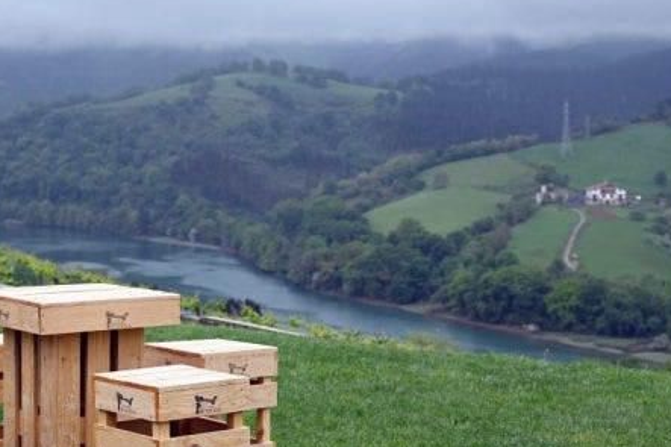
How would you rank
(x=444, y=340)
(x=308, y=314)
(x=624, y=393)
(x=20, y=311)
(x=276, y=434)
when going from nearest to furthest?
(x=20, y=311) → (x=276, y=434) → (x=624, y=393) → (x=444, y=340) → (x=308, y=314)

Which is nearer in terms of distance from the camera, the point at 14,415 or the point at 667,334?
the point at 14,415

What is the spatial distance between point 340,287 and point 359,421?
68.6 meters

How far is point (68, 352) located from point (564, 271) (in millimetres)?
72676

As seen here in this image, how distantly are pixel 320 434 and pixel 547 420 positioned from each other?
2110mm

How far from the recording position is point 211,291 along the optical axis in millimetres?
58556

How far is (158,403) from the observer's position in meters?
6.96

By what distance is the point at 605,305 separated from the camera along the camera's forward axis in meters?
66.9

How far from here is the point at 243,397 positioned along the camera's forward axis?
7452 mm

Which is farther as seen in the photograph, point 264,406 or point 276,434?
point 276,434

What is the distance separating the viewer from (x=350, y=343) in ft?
54.9

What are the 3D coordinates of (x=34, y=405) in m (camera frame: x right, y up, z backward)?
(-1.79, -1.08, -7.58)

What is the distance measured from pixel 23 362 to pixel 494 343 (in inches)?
1699

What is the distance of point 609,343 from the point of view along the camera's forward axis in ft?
204

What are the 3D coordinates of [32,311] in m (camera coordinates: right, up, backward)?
(-1.74, -0.50, -7.35)

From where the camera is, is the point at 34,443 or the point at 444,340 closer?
the point at 34,443

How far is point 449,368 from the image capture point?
542 inches

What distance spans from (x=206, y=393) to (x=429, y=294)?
71.7 m

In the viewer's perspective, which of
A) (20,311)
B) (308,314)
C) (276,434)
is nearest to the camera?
(20,311)

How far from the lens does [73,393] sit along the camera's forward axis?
298 inches

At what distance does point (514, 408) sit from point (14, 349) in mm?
5548

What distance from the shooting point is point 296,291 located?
7681cm

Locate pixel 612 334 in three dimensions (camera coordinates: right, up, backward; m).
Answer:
(14.05, -5.61, -65.40)
